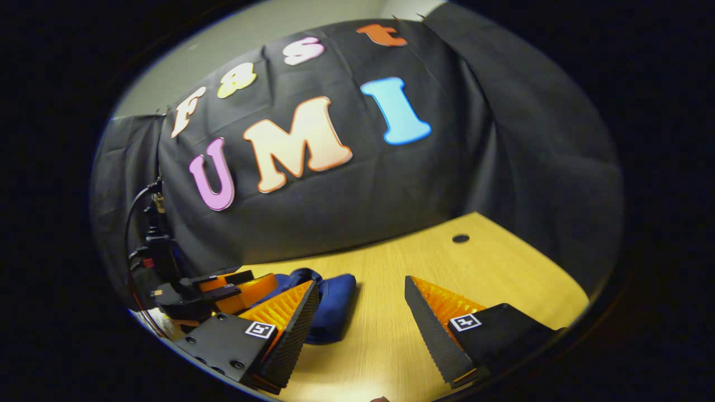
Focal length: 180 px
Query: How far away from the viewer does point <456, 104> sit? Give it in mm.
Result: 533 millimetres
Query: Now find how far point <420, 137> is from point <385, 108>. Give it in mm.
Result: 172 millimetres
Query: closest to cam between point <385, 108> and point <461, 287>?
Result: Point <461, 287>
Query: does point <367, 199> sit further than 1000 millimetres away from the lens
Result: No
